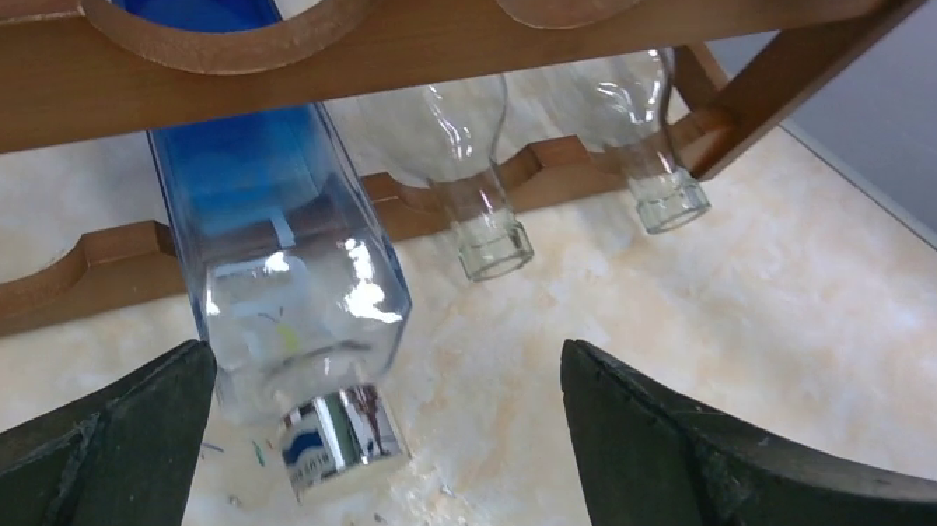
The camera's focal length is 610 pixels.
- To push the bottle located at (x=290, y=267) aside, should the gripper travel along the right or left part of the frame?
- left
- If the right half of the photo were blacked out, could you still see the part of the rack located at (x=35, y=69)?
- yes
